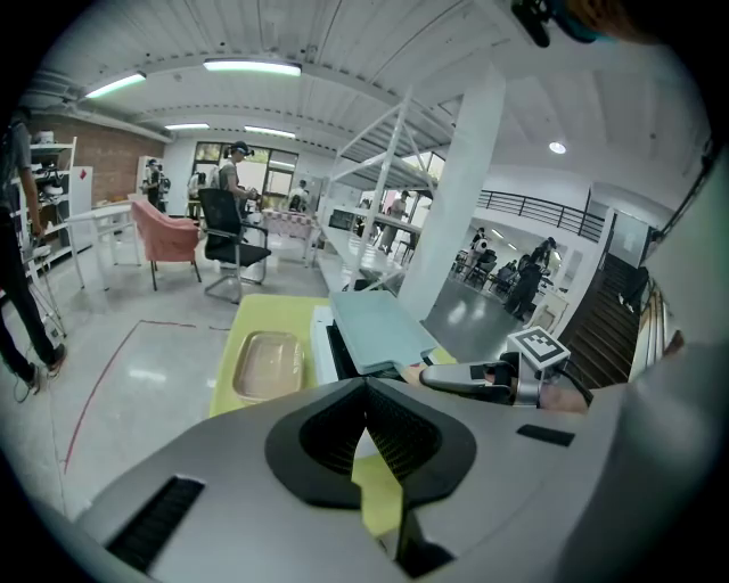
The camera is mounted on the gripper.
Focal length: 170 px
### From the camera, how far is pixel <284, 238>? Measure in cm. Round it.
Around 378 centimeters.

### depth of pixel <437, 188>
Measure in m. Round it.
Around 1.10 meters.

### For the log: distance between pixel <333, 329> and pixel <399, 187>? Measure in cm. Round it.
Around 194 centimeters.

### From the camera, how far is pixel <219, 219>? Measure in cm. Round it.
Around 119 centimeters.

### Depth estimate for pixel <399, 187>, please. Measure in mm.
Around 1739 millimeters.

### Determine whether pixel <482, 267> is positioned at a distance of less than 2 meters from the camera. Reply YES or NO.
NO.

